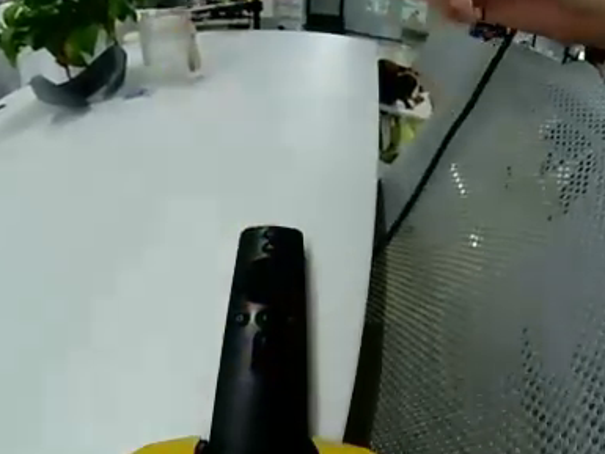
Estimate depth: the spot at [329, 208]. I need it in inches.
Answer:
9.4 inches
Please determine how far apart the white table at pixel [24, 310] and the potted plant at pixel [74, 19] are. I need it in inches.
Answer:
20.3 inches
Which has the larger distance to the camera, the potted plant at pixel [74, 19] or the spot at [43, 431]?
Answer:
The potted plant at pixel [74, 19]
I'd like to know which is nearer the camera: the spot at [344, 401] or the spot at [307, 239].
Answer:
The spot at [344, 401]
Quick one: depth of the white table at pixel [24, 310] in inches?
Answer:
5.8 inches
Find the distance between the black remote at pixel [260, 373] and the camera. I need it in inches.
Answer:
4.5 inches
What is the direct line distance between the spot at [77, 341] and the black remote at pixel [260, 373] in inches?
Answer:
4.2 inches
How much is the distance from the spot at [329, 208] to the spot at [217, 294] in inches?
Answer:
4.2 inches
